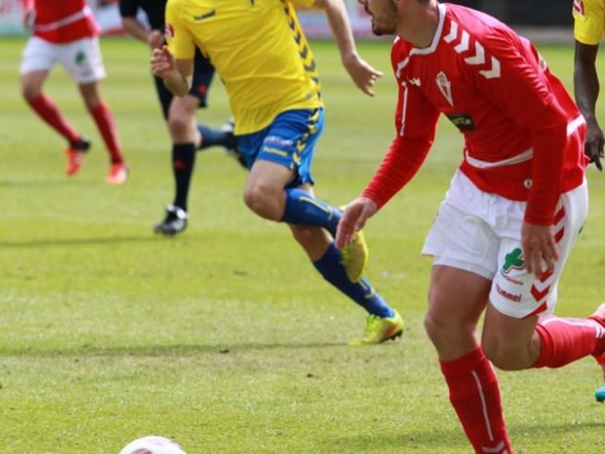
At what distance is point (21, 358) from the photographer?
14198 millimetres

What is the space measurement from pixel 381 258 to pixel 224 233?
7.65 ft

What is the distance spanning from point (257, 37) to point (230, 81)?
0.28 meters

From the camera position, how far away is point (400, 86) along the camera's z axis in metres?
10.5

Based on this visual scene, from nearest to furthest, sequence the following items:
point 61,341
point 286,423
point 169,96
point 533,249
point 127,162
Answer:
point 533,249 → point 286,423 → point 61,341 → point 169,96 → point 127,162

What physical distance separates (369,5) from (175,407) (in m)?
3.13

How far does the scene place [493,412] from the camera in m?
10.0

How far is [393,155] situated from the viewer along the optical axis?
34.9ft

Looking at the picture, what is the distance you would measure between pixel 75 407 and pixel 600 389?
212 cm

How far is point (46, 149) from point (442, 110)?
77.7 ft

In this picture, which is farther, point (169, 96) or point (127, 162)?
point (127, 162)

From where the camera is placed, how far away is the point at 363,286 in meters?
15.3

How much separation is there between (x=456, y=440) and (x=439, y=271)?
1.51 metres

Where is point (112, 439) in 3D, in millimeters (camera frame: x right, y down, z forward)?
(-692, 775, 11397)

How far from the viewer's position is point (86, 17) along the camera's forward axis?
29.0 metres

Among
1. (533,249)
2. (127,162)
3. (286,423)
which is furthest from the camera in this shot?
(127,162)

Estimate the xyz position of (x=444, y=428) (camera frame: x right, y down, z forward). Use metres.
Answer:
(0.54, 0.77, 11.93)

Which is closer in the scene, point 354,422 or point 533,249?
point 533,249

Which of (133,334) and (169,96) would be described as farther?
(169,96)

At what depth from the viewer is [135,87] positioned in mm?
51627

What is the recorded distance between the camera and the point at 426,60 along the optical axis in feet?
32.9

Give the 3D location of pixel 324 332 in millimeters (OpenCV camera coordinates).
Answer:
(110, 532, 15725)

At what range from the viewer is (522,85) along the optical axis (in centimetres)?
972
